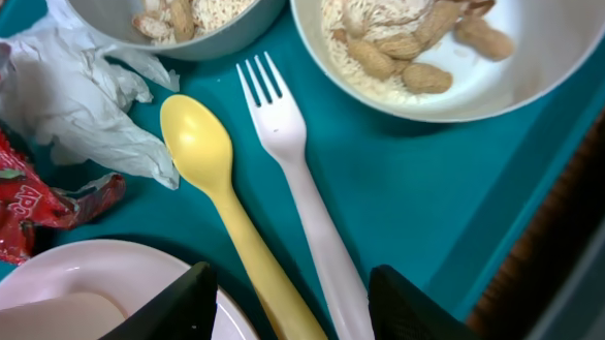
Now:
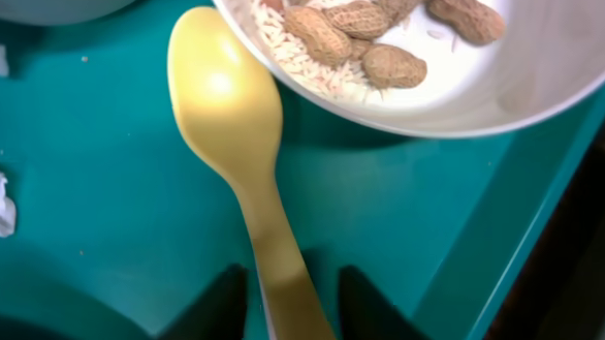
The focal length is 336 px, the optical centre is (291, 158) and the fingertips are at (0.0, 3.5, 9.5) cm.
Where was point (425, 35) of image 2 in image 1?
[453, 55]
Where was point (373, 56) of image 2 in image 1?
[409, 71]
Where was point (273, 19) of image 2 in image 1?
[340, 48]
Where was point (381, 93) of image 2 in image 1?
[417, 97]
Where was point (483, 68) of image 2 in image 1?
[499, 75]
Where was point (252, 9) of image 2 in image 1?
[326, 42]
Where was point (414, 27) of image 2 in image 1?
[444, 49]
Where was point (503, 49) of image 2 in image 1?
[514, 60]
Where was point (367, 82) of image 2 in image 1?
[405, 89]
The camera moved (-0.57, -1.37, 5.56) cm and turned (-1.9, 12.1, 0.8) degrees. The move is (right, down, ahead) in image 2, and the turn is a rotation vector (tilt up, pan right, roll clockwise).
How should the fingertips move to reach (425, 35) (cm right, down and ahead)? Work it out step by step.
Match in image 1: (453, 55)
Lens distortion: small
Corrected for the turn = (453, 55) rotated by (1.9, -12.1, -0.8) degrees = (372, 49)
Parallax in x = 372 - 425 = -53 px
Pixels from centre = 372 - 291 = 81 px
Depth = (focal length * move right - pixels from centre * move ahead) / parallax = (336 * (-0.57) - 81 * 5.56) / (-53) = (-191.52 - 450.36) / (-53) = -641.88 / (-53) = 12.1 cm
Right of the camera = (x - centre x) * depth / focal length = (425 - 291) * 12.1 / 336 = 4.8 cm
Down from the camera = (y - centre y) * depth / focal length = (35 - 158) * 12.1 / 336 = -4.4 cm
From the fingertips = (right, down, depth) - fingertips = (4.8, -4.4, 12.1) - (0.0, 3.5, 9.5) = (4.8, -7.9, 2.6) cm
Is that point where the fingertips would close? no
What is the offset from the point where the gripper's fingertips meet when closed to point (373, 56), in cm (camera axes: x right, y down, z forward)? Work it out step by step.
Match in image 1: (409, 71)
Lens distortion: small
Corrected for the turn = (409, 71) rotated by (1.9, -12.1, -0.8) degrees = (333, 62)
Parallax in x = 333 - 373 = -40 px
Pixels from centre = 333 - 291 = 42 px
Depth = (focal length * move right - pixels from centre * move ahead) / parallax = (336 * (-0.57) - 42 * 5.56) / (-40) = (-191.52 - 233.52) / (-40) = -425.04 / (-40) = 10.6 cm
Right of the camera = (x - centre x) * depth / focal length = (373 - 291) * 10.6 / 336 = 2.6 cm
Down from the camera = (y - centre y) * depth / focal length = (56 - 158) * 10.6 / 336 = -3.2 cm
From the fingertips = (right, down, depth) - fingertips = (2.6, -3.2, 10.6) - (0.0, 3.5, 9.5) = (2.6, -6.7, 1.1) cm
Is that point where the fingertips would close? no
